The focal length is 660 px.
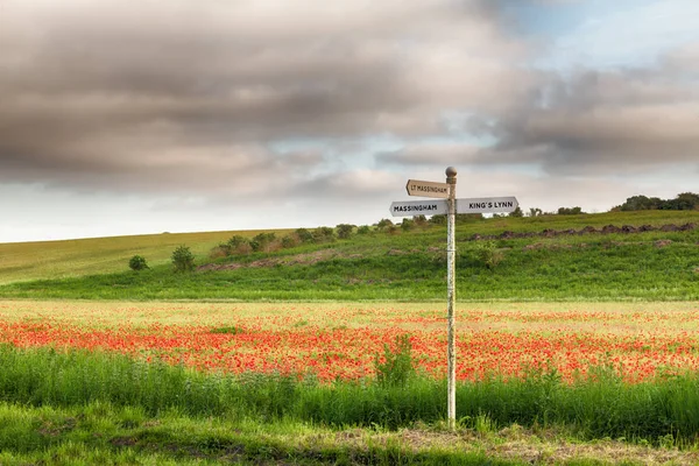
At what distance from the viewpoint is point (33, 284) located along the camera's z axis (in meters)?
69.8

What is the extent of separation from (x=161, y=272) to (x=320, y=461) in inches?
2748

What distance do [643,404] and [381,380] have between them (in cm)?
417

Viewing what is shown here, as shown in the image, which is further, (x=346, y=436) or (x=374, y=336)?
(x=374, y=336)

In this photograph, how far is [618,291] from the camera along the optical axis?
42.7 metres

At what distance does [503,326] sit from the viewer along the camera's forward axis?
2634cm

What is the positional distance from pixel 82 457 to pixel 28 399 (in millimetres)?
4201

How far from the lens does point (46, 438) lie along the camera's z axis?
9391mm

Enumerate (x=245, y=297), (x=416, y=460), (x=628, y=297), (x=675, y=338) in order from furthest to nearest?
(x=245, y=297), (x=628, y=297), (x=675, y=338), (x=416, y=460)

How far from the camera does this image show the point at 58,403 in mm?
11641

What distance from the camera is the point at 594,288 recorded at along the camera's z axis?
4616cm

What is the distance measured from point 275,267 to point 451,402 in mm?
60249

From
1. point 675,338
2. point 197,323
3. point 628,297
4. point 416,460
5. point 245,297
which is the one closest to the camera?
point 416,460

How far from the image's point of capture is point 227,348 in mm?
19094

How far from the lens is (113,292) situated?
188 ft

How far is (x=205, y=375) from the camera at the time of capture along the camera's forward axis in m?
13.0

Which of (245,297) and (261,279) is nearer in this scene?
(245,297)

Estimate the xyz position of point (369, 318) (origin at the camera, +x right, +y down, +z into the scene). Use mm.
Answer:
(942, 3958, 30641)

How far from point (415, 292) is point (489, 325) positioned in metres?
21.8

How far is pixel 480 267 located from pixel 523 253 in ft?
18.4

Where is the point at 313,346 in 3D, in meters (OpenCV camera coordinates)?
(-1.08, 3.46, 20.17)

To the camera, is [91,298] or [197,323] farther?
[91,298]

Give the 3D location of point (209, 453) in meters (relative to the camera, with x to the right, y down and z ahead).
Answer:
(-1.84, 2.90, 8.70)
